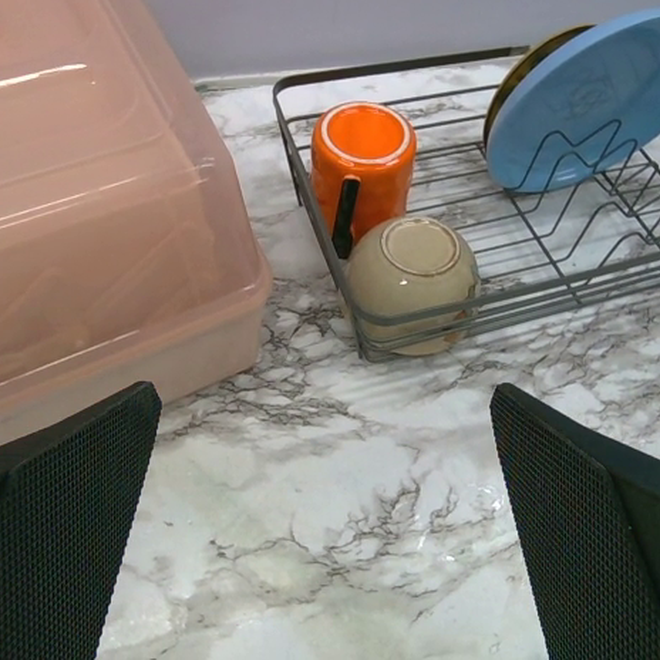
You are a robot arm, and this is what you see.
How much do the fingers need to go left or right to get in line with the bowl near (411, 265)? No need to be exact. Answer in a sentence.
The lateral shift required before the jaws line up with the bowl near (411, 265) is 5 cm right.

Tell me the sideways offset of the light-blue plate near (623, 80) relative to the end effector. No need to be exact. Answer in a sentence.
With respect to the gripper tips, the lateral displacement of the light-blue plate is 23 cm right.

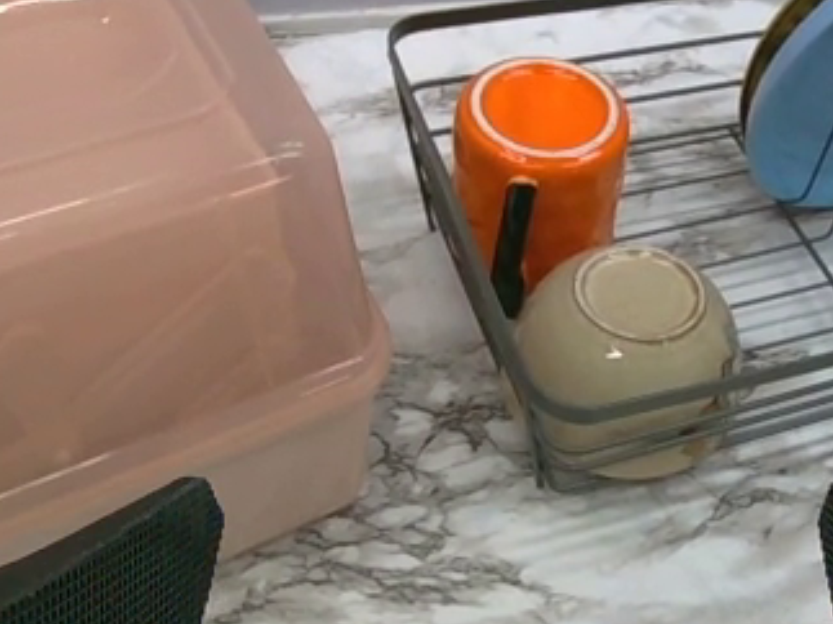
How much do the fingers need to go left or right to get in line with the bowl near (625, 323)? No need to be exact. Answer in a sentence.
The lateral shift required before the jaws line up with the bowl near (625, 323) is 3 cm right.

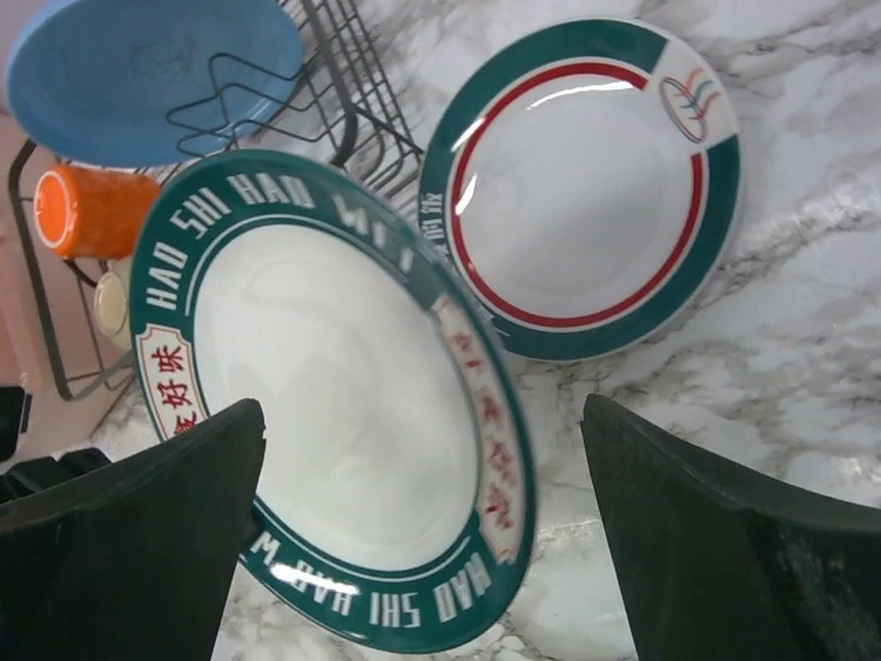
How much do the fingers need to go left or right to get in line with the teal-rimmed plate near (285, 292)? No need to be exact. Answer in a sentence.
The lateral shift required before the jaws line up with the teal-rimmed plate near (285, 292) is 5 cm left.

